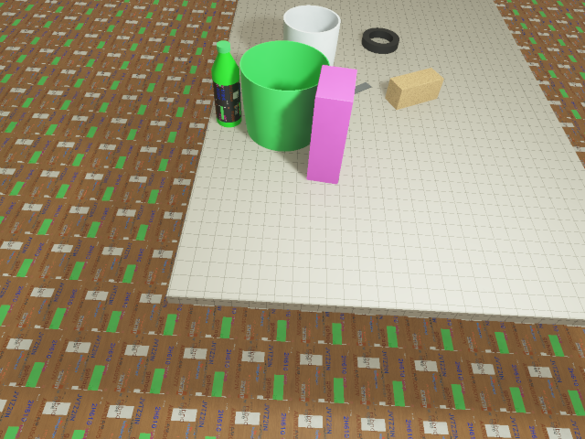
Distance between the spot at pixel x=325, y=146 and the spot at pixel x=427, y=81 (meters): 0.429
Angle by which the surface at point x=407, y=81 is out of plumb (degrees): 90
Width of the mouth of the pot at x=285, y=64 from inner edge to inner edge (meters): 0.195
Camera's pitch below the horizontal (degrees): 51
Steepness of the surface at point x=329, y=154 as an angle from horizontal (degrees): 90
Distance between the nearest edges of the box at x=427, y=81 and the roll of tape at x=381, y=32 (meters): 0.190
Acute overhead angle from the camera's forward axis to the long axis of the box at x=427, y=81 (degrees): 61
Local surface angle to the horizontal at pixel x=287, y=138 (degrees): 85
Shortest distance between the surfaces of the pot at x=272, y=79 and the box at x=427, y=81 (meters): 0.215
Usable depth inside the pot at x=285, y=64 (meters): 0.168
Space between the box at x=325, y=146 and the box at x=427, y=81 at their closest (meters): 0.235
